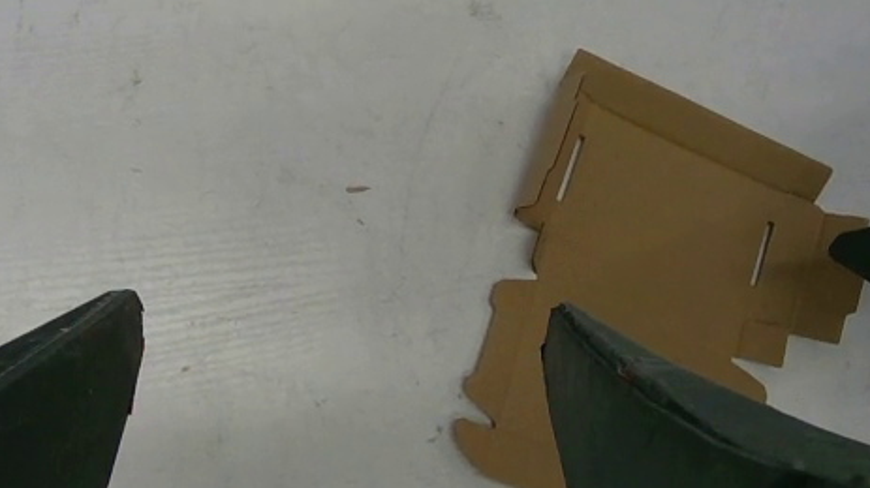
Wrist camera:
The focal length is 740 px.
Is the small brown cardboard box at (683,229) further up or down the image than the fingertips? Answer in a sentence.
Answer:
The small brown cardboard box at (683,229) is further up in the image.
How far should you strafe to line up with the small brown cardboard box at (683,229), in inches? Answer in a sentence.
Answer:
In the left-right direction, the small brown cardboard box at (683,229) is displaced from the claw by 7.2 inches right.
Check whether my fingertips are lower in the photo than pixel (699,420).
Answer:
No.
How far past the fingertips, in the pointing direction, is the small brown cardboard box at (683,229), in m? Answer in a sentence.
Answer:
Only counting the approach direction, the small brown cardboard box at (683,229) is forward of the fingertip plane by 0.184 metres.
